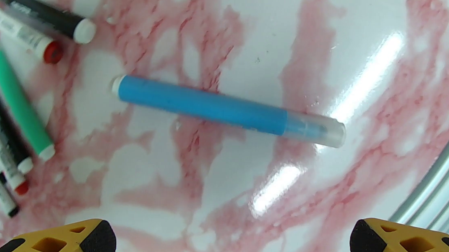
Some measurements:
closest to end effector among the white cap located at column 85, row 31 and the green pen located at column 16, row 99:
white cap
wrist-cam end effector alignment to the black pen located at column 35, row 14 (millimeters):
120 left; 73 up
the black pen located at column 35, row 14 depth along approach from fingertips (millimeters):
92
